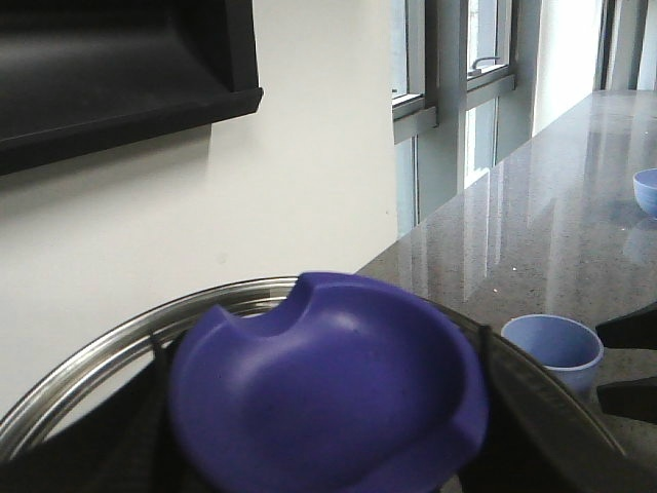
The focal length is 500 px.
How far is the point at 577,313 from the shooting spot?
2.196ft

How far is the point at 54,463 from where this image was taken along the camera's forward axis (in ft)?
0.20

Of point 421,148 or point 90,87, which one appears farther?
point 421,148

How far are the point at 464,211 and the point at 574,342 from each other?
0.58m

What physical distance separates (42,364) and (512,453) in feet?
1.47

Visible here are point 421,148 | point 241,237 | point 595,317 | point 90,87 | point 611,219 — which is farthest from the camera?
point 421,148

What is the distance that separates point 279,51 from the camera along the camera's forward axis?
1.988 ft

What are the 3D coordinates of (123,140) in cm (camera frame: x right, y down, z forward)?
(-15.7, -6.6, 39.0)

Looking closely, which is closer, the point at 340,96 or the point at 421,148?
the point at 340,96

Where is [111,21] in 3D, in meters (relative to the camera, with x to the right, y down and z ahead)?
(-0.175, -0.164, 0.410)

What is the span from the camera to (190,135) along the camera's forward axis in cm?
51.8

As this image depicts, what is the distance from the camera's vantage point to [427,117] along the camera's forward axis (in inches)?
68.29

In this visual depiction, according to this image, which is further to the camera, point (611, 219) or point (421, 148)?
point (421, 148)

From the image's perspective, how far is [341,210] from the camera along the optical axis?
2.508 ft

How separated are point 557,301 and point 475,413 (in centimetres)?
68.7

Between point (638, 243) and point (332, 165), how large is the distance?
52.3 cm

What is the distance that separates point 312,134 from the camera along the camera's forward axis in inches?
26.75

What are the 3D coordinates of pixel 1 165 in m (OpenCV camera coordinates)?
(-0.208, -0.038, 0.325)

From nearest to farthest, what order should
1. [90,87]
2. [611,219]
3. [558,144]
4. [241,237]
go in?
[90,87] < [241,237] < [611,219] < [558,144]

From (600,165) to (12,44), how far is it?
1246 mm

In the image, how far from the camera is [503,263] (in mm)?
810

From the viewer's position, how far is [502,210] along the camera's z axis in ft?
3.34

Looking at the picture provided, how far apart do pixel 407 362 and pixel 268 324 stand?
27mm
